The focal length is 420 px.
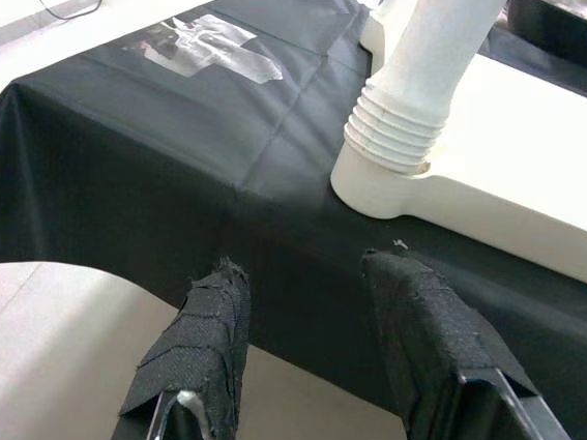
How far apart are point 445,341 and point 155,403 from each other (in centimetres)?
4.5

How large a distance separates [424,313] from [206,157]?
21.9cm

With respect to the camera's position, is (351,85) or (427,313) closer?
(427,313)

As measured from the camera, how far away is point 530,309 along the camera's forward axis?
24.9 centimetres

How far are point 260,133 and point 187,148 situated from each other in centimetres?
6.3

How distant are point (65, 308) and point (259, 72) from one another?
68.8cm

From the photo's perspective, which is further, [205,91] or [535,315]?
[205,91]

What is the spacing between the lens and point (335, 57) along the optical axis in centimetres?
47.7

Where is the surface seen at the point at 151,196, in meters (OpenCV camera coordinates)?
(-0.091, -0.015, 0.268)

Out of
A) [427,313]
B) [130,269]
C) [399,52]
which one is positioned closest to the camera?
[427,313]

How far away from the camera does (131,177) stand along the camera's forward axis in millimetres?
266

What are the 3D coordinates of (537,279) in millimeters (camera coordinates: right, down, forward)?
(156, 38, 268)

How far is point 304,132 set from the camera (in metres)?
0.333

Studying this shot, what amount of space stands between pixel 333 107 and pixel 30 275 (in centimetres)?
77.2

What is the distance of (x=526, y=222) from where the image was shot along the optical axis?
10.16 inches

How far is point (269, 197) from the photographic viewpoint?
263 mm

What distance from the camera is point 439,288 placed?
3.07 inches

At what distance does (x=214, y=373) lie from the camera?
0.065 meters

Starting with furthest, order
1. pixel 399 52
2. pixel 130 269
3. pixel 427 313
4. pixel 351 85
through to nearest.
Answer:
pixel 351 85, pixel 130 269, pixel 399 52, pixel 427 313

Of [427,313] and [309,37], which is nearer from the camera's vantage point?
[427,313]

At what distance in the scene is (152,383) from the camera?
62mm

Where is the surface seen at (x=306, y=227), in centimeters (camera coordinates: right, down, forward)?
(0.8, 0.4, 25.7)

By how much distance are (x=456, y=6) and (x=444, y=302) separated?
7.29 inches
